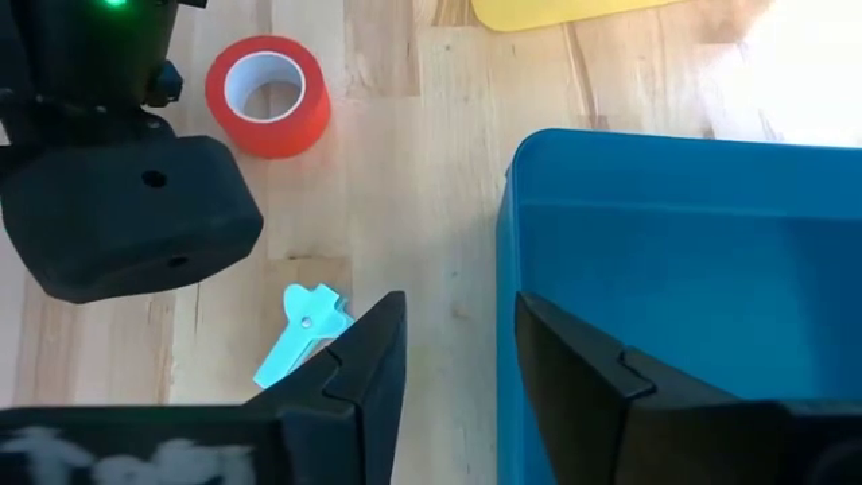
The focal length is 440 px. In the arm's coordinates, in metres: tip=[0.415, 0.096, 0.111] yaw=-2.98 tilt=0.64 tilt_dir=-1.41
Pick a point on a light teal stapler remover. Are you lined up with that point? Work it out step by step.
Light teal stapler remover: at (303, 336)
Where the gripper would land if it went straight down: (451, 342)
Gap right in the picture ≈ -0.069 m
Gap up in the picture ≈ 0.001 m
Picture right, in the arm's axes = (cos(yaw), sin(yaw)) = (cos(-2.98), sin(-2.98)) = (-0.987, -0.161)
Picture up, in the arm's axes = (-sin(yaw), cos(yaw)) = (0.161, -0.987)
Move = gap right × picture right + gap up × picture up = -0.069 × (-0.987, -0.161) + 0.001 × (0.161, -0.987) = (0.068, 0.010) m
Target = tip + move = (0.415, 0.096) + (0.068, 0.010) = (0.483, 0.106) m
Length of the move = √(0.068² + 0.010²) = 0.069 m
Lined up (within 0.02 m)? 0.069 ≥ 0.02, so no
